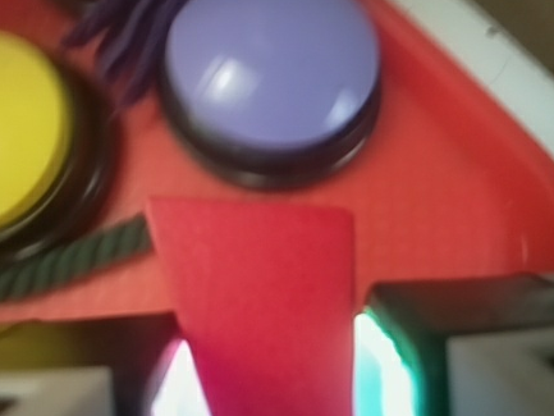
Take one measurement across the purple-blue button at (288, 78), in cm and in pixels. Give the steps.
Real size ≈ 7.5 cm
Opposite edges: (160, 93), (380, 69)
Size in the image = √((380 − 160)² + (93 − 69)²) = 221 px
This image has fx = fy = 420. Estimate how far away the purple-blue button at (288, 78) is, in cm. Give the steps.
Distance = focal length × real size / size in the image = 420 × 7.5 / 221 = 14.3 cm
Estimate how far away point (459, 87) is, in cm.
15.9
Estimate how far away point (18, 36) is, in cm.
17.2
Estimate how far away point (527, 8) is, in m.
0.181
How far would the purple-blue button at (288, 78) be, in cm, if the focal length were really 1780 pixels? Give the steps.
Distance = focal length × real size / size in the image = 1780 × 7.5 / 221 = 60.4 cm
